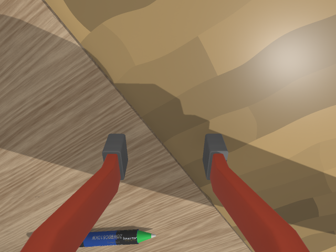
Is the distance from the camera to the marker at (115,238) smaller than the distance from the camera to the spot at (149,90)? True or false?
false
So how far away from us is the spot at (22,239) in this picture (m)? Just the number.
0.220
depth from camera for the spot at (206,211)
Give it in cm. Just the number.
19.4
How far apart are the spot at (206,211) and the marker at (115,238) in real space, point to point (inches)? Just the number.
3.2
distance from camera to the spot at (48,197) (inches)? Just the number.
7.4
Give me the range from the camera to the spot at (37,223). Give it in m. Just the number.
0.207
